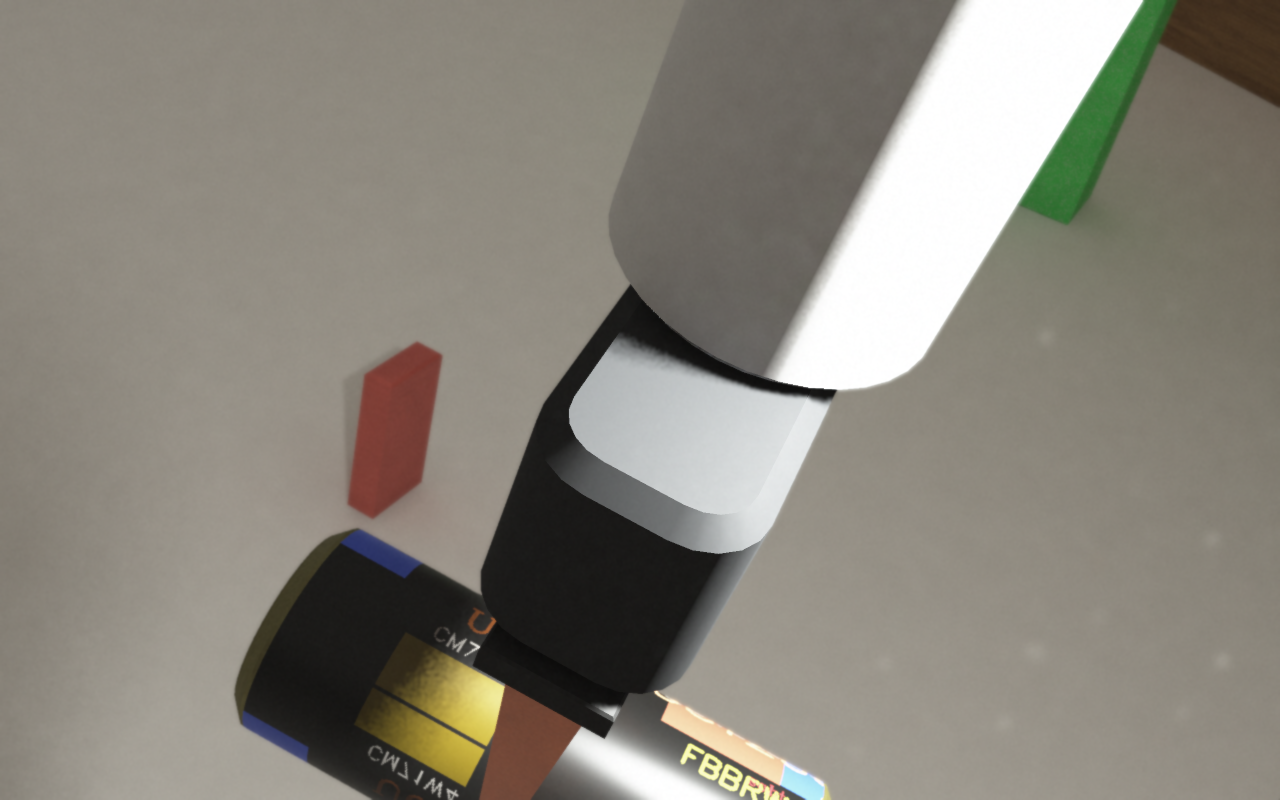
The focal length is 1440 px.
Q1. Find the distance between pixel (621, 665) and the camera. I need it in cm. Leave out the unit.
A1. 21

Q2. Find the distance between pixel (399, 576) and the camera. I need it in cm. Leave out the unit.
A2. 33

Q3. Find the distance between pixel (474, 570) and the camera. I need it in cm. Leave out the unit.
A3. 174

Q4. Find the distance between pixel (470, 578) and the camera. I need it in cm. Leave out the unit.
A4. 173

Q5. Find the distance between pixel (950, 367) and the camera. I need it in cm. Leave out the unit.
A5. 239

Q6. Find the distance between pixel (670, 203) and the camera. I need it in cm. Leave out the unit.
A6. 20

